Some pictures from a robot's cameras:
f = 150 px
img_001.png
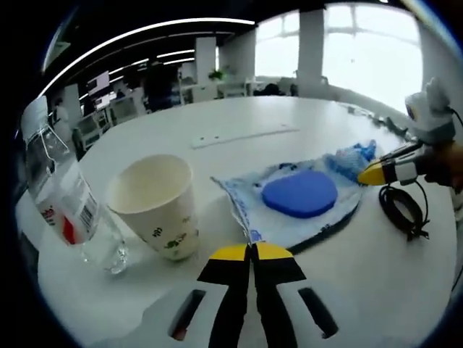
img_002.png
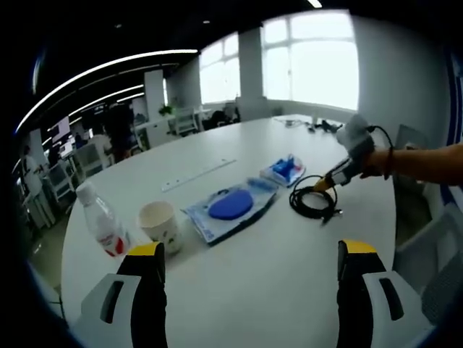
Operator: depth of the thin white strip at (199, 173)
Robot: 502 mm
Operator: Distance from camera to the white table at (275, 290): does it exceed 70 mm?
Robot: yes
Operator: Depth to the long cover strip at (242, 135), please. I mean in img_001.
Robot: 345 mm
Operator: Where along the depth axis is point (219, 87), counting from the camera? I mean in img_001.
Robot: 2580 mm
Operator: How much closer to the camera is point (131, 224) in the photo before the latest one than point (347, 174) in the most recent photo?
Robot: 191 mm
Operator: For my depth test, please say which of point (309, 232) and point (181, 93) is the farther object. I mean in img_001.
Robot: point (181, 93)
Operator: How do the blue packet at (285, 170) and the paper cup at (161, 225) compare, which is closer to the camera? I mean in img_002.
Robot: the paper cup
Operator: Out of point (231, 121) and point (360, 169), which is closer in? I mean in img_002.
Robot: point (360, 169)
